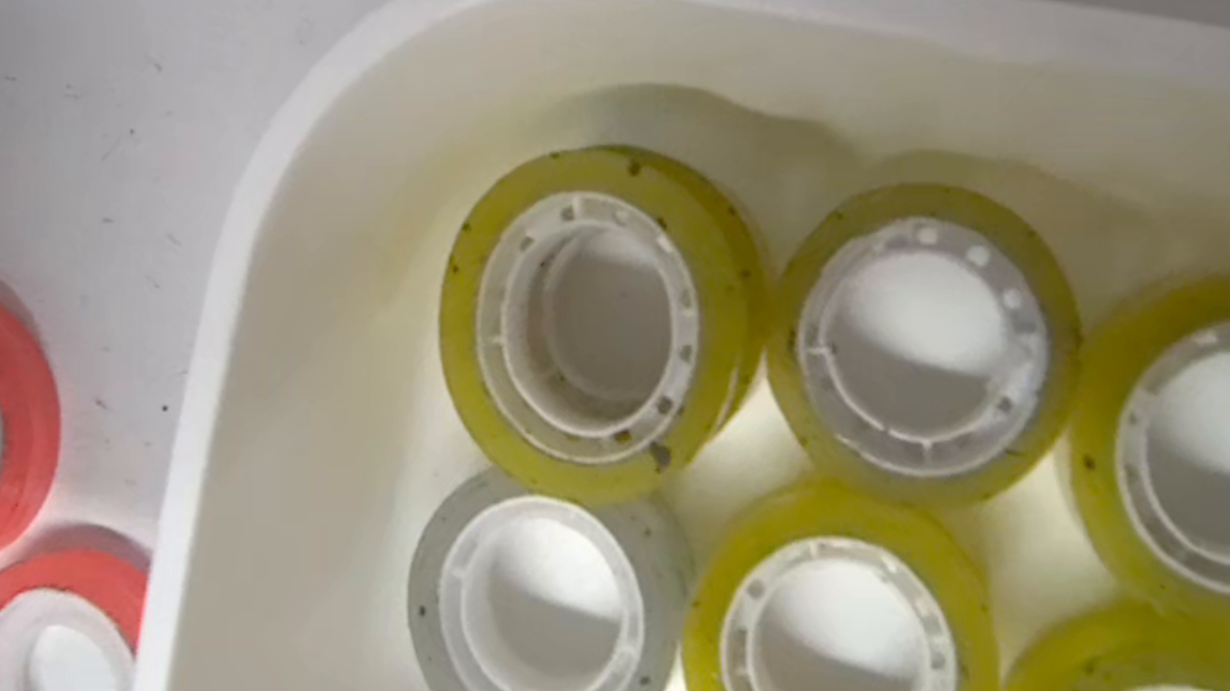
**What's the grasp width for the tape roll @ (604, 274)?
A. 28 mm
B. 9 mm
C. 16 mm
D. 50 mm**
D

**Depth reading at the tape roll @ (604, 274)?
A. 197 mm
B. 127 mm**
A

